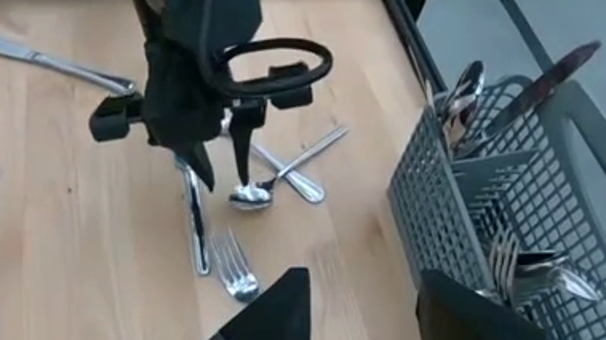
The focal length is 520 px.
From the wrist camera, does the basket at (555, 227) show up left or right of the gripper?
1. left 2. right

2

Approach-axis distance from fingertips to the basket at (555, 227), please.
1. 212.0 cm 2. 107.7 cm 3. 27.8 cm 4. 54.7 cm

3

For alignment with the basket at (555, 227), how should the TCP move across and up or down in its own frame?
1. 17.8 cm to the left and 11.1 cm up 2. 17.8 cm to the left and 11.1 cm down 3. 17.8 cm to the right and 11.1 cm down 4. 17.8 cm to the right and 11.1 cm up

3

